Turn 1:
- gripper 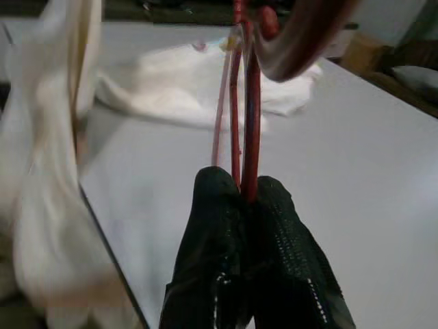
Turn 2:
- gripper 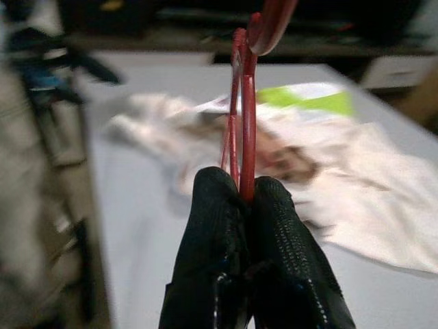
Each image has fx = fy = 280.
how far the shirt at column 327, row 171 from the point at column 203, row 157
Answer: 0.199 m
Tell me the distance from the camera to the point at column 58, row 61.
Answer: 0.379 m
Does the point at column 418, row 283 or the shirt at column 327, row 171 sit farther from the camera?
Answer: The shirt at column 327, row 171
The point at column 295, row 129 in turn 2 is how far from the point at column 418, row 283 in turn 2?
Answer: 0.243 m
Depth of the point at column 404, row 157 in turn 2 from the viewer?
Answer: 0.501 m
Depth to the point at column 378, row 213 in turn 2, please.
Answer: 0.388 m
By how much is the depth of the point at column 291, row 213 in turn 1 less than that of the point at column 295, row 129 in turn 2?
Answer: 0.351 m
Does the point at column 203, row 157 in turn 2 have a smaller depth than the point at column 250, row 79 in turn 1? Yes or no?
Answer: No
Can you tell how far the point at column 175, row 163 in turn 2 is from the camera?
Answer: 0.398 m
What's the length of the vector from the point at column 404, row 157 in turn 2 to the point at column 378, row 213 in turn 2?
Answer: 0.181 m
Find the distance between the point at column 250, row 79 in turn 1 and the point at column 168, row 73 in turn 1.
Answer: 0.318 m
